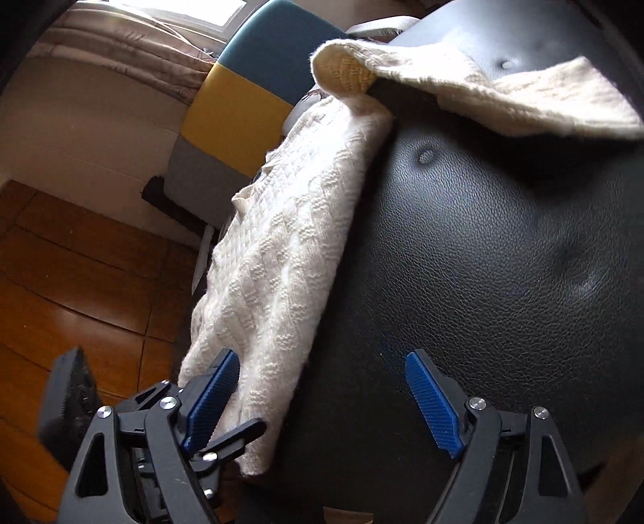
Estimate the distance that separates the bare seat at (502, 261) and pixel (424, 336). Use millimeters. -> That's roughly 64 millimeters.
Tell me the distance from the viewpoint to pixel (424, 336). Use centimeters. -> Approximately 13.5 centimeters.
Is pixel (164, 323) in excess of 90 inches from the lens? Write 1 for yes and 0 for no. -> 0
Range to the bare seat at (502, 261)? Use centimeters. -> Looks like 11.0 centimeters.
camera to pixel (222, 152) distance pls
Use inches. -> Roughly 37.6 inches from the viewpoint.
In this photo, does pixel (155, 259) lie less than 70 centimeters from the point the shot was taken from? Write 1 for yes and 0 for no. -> 0
